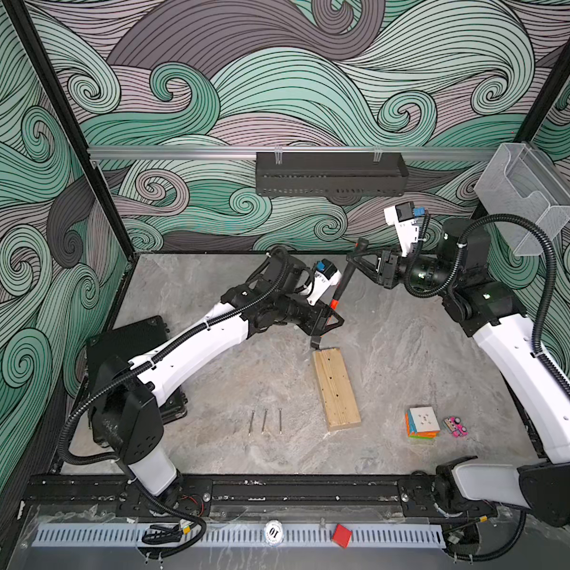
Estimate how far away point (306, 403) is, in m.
0.894
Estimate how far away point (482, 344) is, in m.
0.497
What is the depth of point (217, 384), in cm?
92.7
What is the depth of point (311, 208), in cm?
113.4
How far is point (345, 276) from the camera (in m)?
0.680
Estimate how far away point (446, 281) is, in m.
0.514
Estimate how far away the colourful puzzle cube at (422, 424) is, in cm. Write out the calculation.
Real size ≈ 7.9 cm
Opposite edges: (422, 406), (422, 441)
Size in the image = 441 - 406 = 35 px
Focal length ≈ 350 px
Depth = focal length × real size / size in the image = 350 × 7.9 / 35 = 79.0 cm
